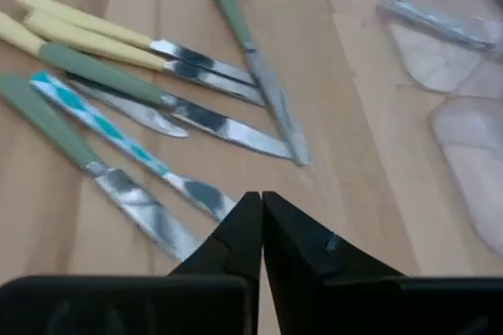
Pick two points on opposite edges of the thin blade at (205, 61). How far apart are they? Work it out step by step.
Actual size ≈ 9.0 cm
Edges: (152, 43), (253, 78)
Size in pixels = √((253 − 152)² + (78 − 43)²) = 107 px
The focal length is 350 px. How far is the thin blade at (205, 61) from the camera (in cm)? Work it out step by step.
Distance = focal length × actual size / size in pixels = 350 × 9.0 / 107 = 29.4 cm
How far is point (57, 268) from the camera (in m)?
0.19
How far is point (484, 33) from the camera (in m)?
0.44
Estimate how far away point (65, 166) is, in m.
0.22
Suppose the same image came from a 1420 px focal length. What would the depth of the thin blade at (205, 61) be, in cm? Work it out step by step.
Distance = focal length × actual size / size in pixels = 1420 × 9.0 / 107 = 119.4 cm
